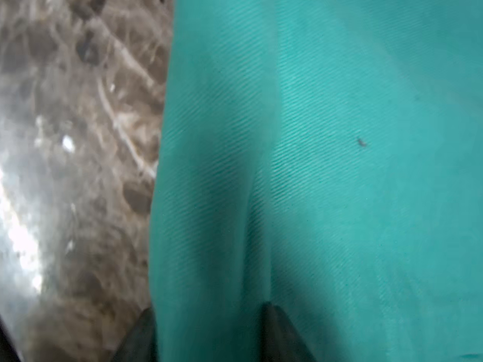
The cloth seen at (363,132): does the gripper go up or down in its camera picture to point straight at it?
Up
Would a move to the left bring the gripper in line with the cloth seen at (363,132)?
No
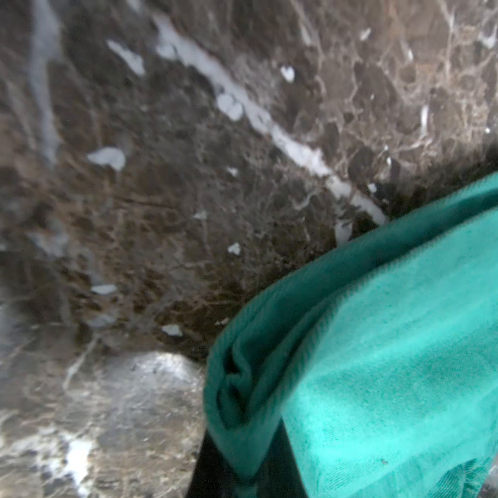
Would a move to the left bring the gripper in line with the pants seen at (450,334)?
No
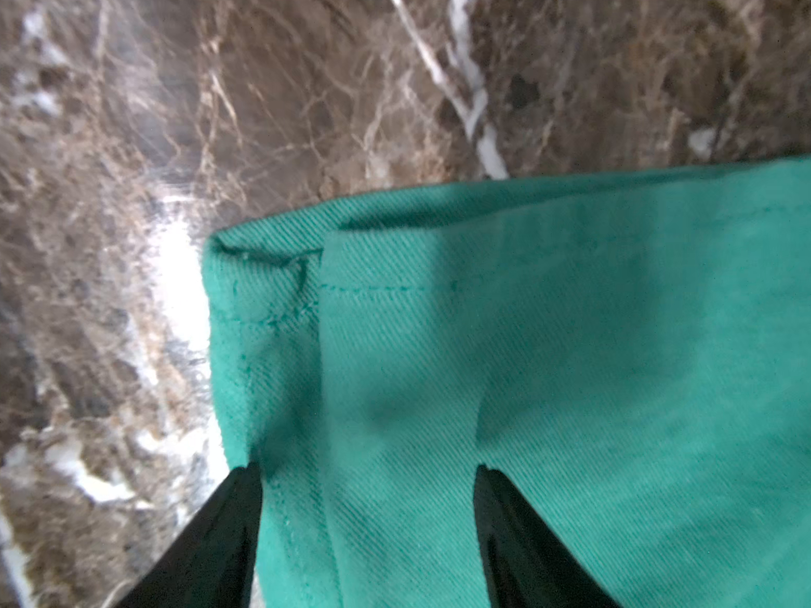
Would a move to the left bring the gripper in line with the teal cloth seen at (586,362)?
No
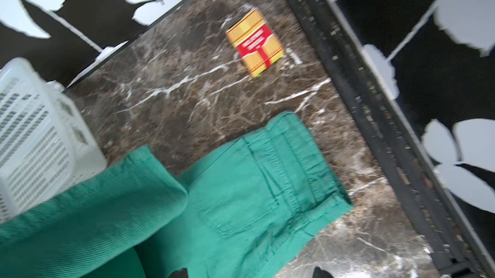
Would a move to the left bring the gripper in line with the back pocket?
Yes
